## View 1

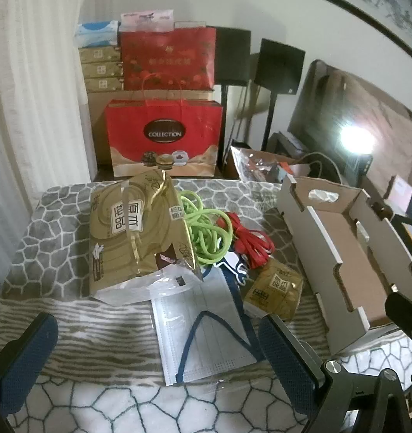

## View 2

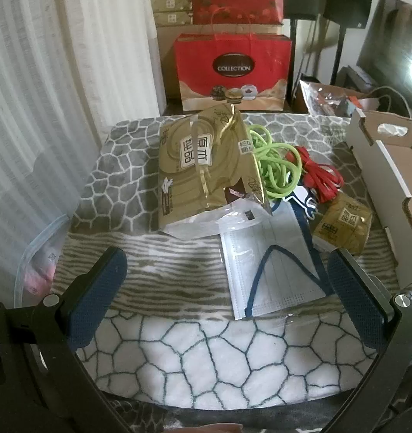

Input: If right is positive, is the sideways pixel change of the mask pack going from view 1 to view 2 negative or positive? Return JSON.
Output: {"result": "positive"}
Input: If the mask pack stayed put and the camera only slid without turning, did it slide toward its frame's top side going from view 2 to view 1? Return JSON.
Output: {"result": "yes"}
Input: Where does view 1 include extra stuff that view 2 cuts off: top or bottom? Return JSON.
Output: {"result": "top"}
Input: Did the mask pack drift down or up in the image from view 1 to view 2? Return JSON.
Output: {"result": "up"}
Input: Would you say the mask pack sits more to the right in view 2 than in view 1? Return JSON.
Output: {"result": "yes"}
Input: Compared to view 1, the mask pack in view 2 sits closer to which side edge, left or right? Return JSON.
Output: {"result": "right"}
